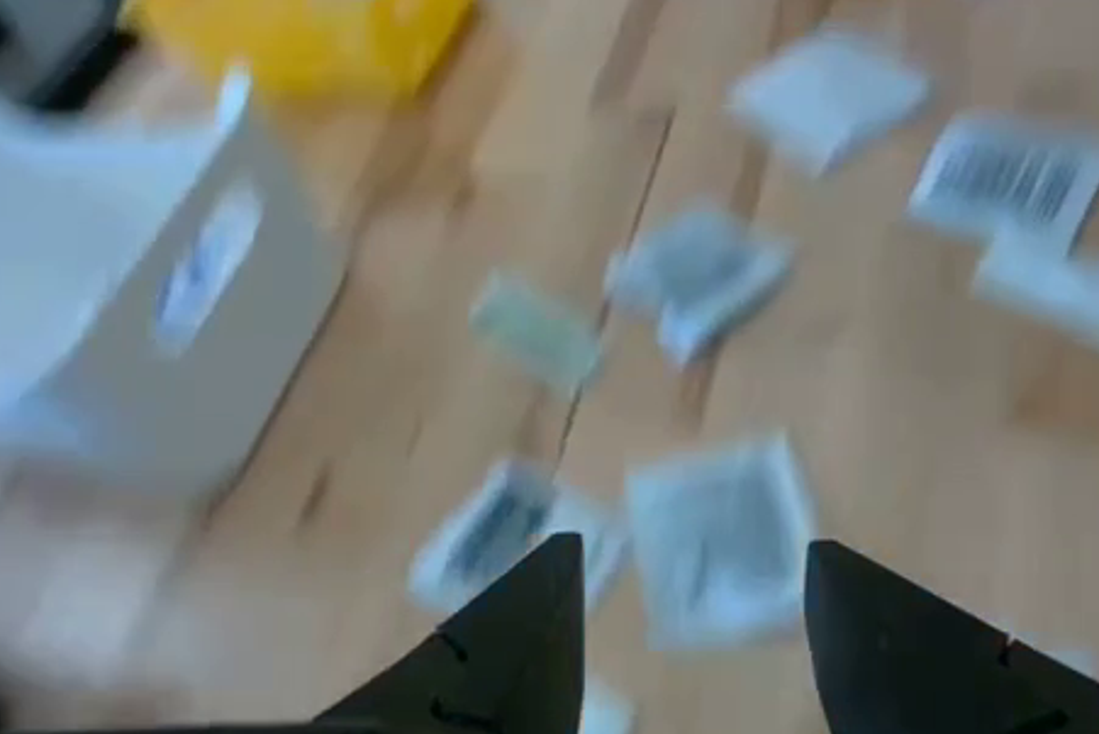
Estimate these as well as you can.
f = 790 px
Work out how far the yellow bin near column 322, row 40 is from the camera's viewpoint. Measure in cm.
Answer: 35.8 centimetres
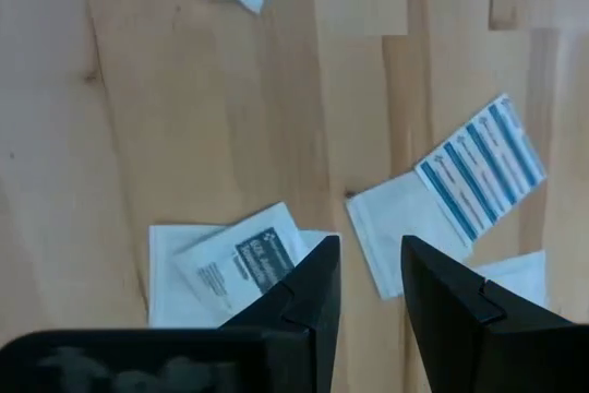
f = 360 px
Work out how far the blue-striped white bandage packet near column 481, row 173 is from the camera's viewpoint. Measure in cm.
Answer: 19.6 centimetres
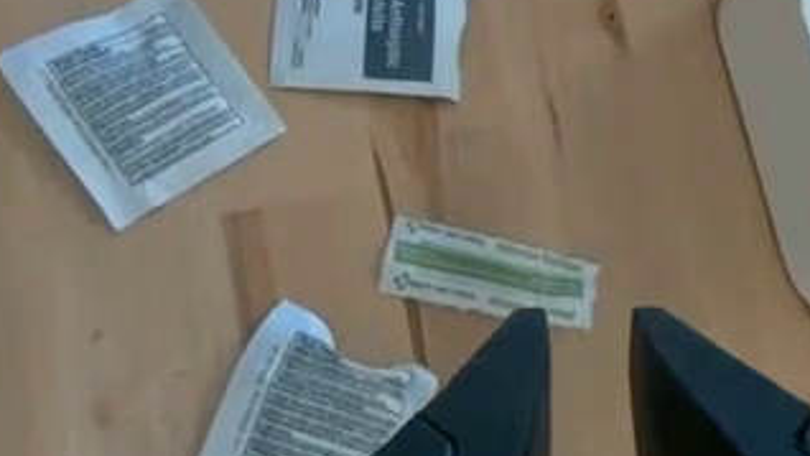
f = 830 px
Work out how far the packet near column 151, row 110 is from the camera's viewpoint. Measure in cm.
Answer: 22.3 centimetres
